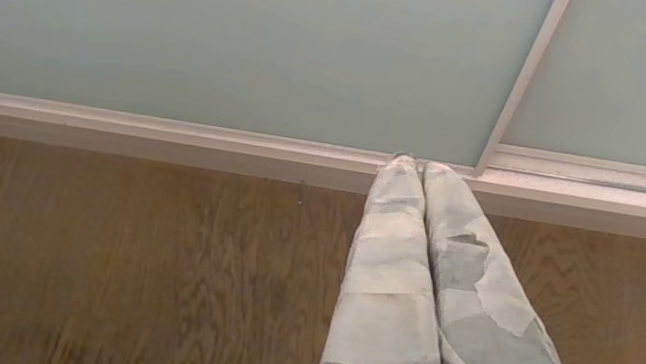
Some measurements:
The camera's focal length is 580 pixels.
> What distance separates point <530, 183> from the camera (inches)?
27.2 in.
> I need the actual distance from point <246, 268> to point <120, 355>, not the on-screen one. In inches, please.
6.9 in.
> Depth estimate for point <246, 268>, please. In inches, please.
28.6 in.
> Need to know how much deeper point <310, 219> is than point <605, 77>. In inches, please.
9.2 in.
